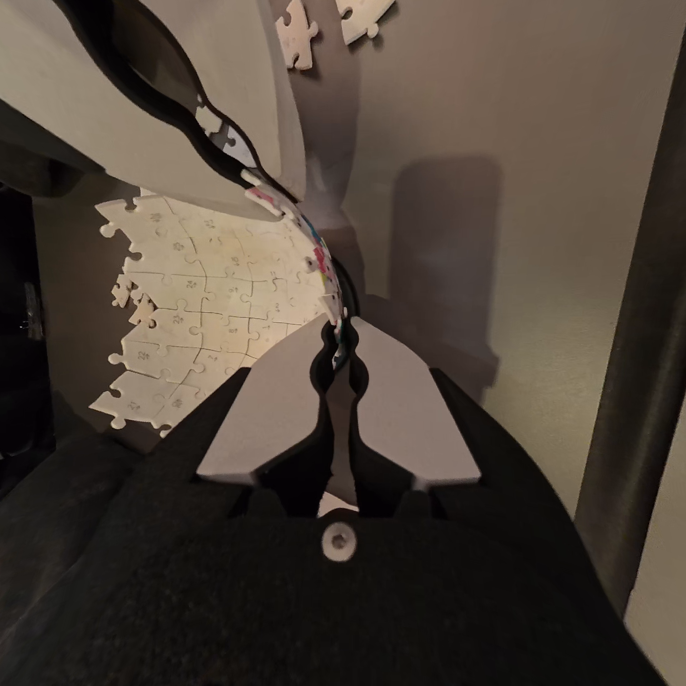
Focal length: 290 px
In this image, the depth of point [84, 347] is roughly 13.3 inches.
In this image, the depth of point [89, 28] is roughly 2.6 inches.
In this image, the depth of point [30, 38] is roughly 2.4 inches.
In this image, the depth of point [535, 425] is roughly 5.2 inches.
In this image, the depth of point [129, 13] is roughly 9.0 inches.
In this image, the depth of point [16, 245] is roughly 14.1 inches.
